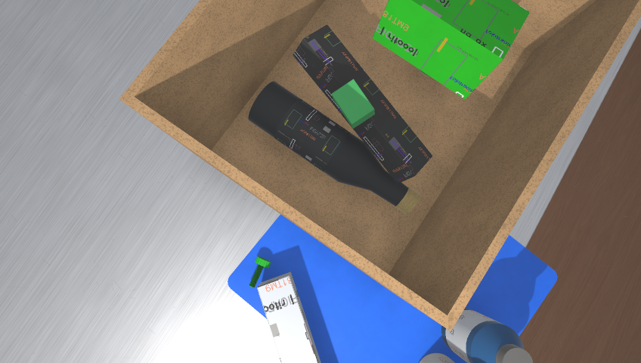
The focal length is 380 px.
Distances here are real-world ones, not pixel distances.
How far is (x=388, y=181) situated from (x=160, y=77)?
27.6cm

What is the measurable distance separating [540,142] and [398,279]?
0.690 ft

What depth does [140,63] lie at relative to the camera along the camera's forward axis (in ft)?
1.702

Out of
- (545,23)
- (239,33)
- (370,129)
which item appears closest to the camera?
(239,33)

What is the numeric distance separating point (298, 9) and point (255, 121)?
15.1cm

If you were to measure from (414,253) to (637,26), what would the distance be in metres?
0.488

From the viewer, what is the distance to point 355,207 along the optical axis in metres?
0.500

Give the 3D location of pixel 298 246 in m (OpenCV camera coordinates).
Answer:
(-0.029, 0.085, 0.493)

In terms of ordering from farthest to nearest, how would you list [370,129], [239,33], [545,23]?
[545,23]
[370,129]
[239,33]

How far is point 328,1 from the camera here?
1.768 ft

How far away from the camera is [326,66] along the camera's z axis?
1.387ft

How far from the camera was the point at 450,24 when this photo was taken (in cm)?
37.6

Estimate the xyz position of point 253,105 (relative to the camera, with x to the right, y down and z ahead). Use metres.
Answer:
(-0.081, -0.092, 0.456)

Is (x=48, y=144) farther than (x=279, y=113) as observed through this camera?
Yes

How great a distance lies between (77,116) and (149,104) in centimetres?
26.8

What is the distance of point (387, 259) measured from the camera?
0.492 metres

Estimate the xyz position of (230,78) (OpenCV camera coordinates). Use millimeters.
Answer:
(-100, -114, 418)

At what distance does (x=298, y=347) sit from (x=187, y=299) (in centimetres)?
15.6

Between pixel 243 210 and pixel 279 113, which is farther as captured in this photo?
pixel 243 210

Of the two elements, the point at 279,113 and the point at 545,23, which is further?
the point at 545,23

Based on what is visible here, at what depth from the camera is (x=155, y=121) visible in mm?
285

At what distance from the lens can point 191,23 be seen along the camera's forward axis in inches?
11.68

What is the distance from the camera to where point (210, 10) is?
0.307 m
